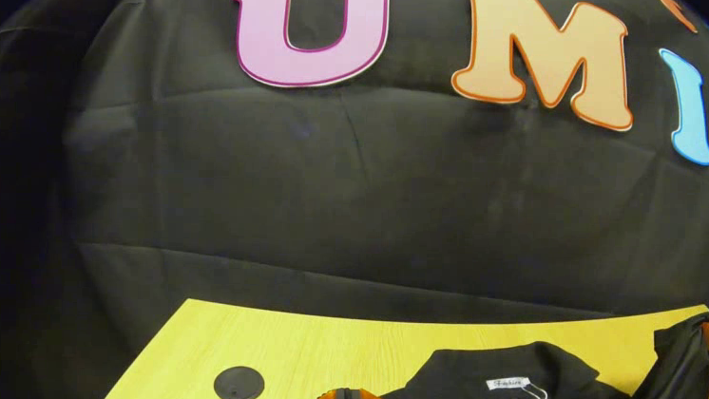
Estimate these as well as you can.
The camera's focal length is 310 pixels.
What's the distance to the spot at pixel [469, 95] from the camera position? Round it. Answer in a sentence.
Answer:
The spot at pixel [469, 95] appears at a camera distance of 39 centimetres.
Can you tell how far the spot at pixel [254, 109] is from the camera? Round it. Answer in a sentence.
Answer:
Looking through the camera, the spot at pixel [254, 109] is about 45 centimetres away.
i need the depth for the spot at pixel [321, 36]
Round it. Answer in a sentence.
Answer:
The spot at pixel [321, 36] appears at a camera distance of 41 centimetres.
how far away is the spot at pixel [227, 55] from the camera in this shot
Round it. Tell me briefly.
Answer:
The depth at the spot at pixel [227, 55] is 43 centimetres.
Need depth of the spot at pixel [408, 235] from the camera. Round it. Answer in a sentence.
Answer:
The camera sees the spot at pixel [408, 235] at a depth of 45 centimetres.
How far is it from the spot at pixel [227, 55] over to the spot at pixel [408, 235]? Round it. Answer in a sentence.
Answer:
From the spot at pixel [227, 55] to the spot at pixel [408, 235] it is 46 centimetres.
